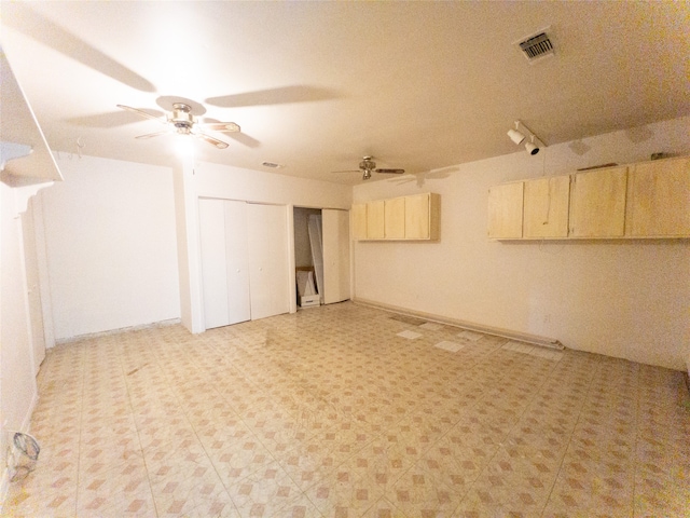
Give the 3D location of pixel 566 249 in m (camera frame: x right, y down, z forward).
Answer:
(3.13, -0.13, 3.62)

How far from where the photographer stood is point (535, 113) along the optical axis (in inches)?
108

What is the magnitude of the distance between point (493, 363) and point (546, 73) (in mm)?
3068

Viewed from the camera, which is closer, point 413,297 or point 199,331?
point 199,331

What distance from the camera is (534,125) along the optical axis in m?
3.03

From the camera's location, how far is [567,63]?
1.93 metres

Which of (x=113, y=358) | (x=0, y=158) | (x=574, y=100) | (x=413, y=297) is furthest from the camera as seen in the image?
(x=413, y=297)

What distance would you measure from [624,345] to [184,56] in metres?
5.53

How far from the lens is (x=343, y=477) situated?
170 cm

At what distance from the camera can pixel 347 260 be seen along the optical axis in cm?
674

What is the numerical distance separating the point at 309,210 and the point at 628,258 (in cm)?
615

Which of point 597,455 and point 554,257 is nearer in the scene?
point 597,455

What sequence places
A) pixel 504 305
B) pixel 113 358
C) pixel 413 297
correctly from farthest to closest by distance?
pixel 413 297
pixel 504 305
pixel 113 358

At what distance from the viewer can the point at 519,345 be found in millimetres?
3779

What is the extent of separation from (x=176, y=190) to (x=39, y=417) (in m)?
3.59

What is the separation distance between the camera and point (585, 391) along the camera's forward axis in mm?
2627

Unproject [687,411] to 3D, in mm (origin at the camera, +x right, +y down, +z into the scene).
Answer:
(3044, 1357, 2279)

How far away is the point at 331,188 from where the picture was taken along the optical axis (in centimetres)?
621

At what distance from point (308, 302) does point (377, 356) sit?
3.05m

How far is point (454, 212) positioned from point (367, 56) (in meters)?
3.52

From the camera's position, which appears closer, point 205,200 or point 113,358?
point 113,358

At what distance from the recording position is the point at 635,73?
2.07 meters

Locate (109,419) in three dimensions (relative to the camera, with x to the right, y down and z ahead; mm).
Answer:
(-2124, 1443, 2311)
